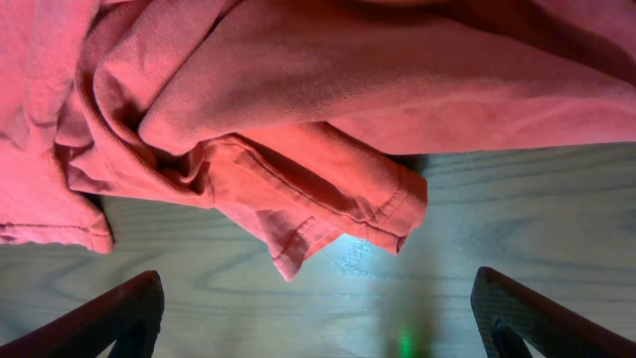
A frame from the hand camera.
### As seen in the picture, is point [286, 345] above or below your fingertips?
Below

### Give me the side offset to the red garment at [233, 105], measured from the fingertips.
Left: 34 mm

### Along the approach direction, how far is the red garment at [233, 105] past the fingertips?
61 mm

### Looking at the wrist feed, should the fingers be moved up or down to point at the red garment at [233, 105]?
Up

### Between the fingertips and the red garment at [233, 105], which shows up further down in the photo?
The fingertips

